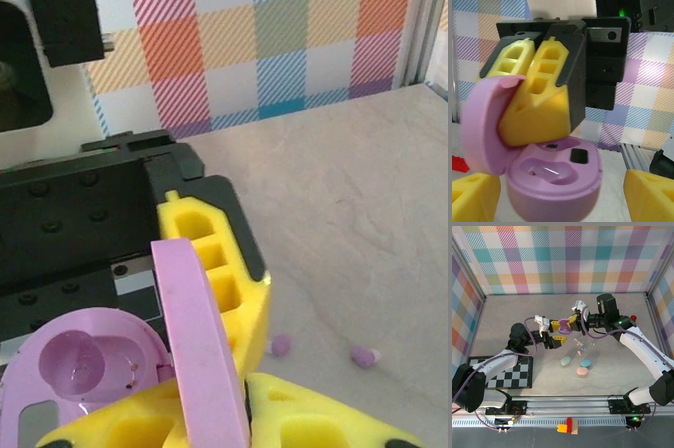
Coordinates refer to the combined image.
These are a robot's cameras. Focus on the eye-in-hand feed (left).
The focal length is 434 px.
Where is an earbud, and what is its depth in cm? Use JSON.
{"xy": [362, 355], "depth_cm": 41.0}
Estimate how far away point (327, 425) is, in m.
0.070
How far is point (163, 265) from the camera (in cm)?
7.9
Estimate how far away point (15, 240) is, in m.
0.146
